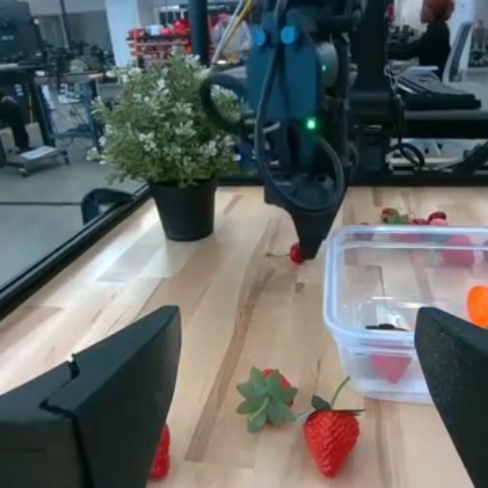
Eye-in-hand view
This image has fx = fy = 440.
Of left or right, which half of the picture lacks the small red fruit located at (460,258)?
left
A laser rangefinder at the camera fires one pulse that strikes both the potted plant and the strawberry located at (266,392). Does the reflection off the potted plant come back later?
yes
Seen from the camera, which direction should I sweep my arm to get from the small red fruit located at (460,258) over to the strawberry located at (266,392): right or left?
left
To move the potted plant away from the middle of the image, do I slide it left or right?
left
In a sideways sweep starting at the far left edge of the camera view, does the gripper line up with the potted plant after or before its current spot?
before
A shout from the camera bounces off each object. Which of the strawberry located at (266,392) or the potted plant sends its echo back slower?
the potted plant
